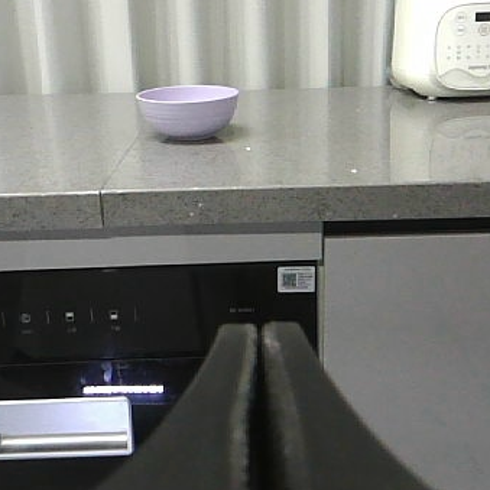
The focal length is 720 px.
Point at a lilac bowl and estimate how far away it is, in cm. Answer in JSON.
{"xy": [185, 112], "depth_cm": 89.1}
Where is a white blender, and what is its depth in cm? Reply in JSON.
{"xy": [461, 16], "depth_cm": 110.4}
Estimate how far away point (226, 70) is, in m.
1.370
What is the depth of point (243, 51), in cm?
134.5
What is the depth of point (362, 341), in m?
0.800
